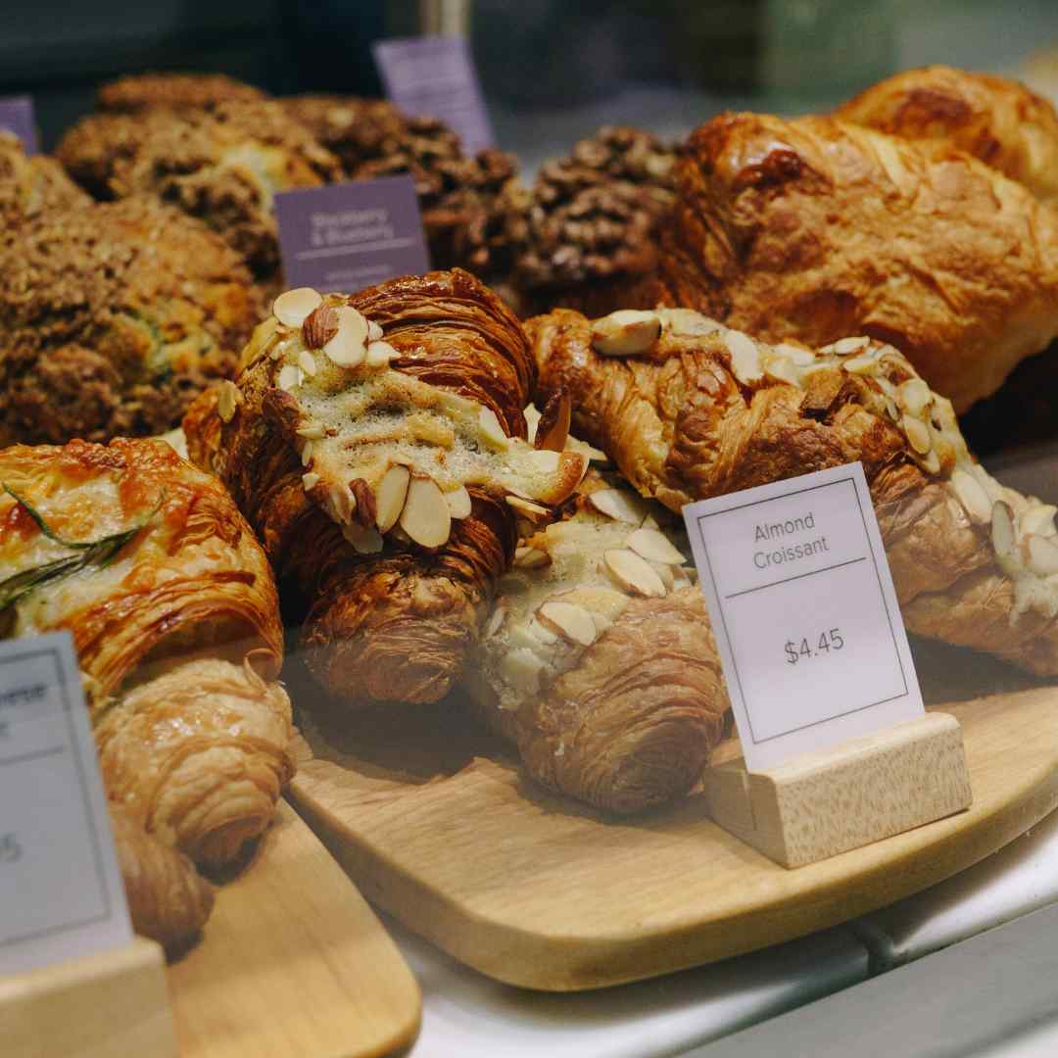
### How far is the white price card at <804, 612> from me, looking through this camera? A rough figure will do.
Around 524 mm.

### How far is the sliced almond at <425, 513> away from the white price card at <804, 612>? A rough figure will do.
My estimate is 104 mm.

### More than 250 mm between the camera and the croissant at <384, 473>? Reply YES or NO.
YES.

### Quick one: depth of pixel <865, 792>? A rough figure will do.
The camera is 527 mm from pixel <865, 792>.

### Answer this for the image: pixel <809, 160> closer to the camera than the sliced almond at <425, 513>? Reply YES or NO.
NO.

